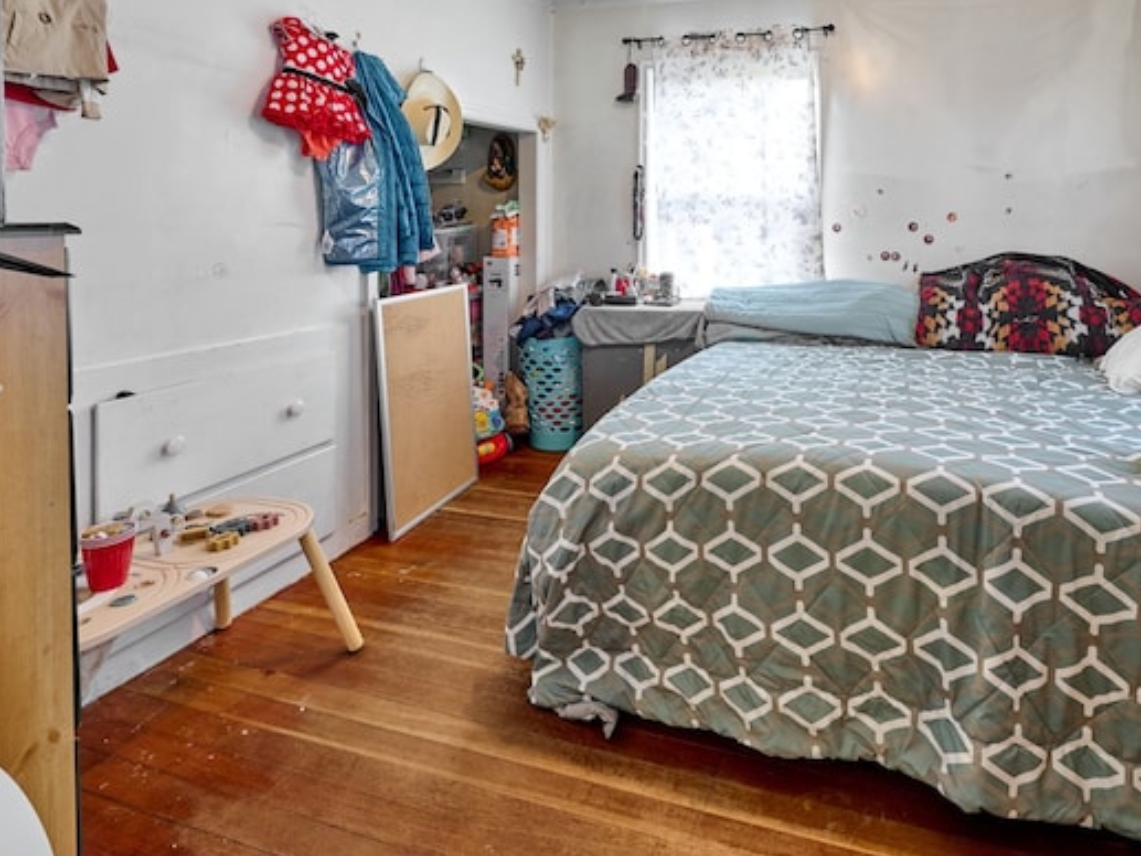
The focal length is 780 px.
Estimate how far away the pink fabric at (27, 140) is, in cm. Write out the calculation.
Edge pixels: (22, 102), (22, 172)
True size ≈ 16.2 cm
Size in the image = 172 − 102 = 70 px
Depth = focal length × true size / size in the image = 780 × 16.2 / 70 = 180.5 cm
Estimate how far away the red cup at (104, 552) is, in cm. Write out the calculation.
Edge pixels: (108, 521), (108, 592)
True size ≈ 16.3 cm
Size in the image = 592 − 521 = 71 px
Depth = focal length × true size / size in the image = 780 × 16.3 / 71 = 179.1 cm
